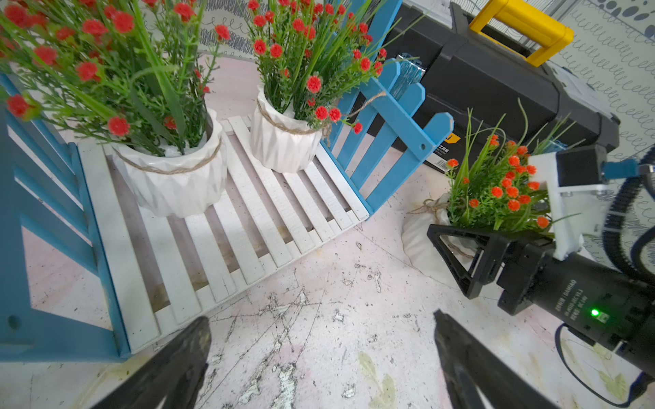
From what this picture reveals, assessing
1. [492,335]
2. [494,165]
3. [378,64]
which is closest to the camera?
[378,64]

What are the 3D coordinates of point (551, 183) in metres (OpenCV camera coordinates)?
(0.200, -0.013, 0.201)

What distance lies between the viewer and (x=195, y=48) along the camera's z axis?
0.474 feet

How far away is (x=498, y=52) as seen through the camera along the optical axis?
321 mm

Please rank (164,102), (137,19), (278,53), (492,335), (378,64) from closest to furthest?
(137,19)
(164,102)
(278,53)
(378,64)
(492,335)

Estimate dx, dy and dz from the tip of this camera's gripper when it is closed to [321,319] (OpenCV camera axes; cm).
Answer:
(-0.3, 7.1, 15.3)

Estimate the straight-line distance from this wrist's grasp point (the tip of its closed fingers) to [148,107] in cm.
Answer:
15.6

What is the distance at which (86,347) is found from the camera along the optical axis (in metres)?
0.135

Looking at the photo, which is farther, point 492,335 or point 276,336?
point 492,335

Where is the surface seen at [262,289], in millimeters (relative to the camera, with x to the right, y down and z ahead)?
(-66, 90, 245)

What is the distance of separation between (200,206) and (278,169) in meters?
0.102

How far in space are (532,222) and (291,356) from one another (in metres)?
0.267

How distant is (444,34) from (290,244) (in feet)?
1.063

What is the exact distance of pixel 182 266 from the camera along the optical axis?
21.7 centimetres

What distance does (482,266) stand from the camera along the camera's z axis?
8.21 inches

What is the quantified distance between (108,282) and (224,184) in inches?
5.02

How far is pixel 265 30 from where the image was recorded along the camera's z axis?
0.196 m

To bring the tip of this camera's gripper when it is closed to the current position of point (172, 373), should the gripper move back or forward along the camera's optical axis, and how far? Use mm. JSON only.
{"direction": "back", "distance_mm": 25}

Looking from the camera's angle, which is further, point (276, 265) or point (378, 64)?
point (276, 265)

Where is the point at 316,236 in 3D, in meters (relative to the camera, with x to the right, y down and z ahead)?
(-0.009, 0.043, 0.279)

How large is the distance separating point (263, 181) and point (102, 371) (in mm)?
210

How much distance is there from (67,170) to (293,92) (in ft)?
0.716

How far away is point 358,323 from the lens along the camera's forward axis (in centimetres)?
25.8

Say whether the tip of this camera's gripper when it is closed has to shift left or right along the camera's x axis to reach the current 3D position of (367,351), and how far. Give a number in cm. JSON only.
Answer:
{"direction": "right", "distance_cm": 4.7}

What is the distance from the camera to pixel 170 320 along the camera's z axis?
0.195m

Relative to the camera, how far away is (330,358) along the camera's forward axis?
233mm

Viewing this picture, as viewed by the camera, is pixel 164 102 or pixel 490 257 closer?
pixel 164 102
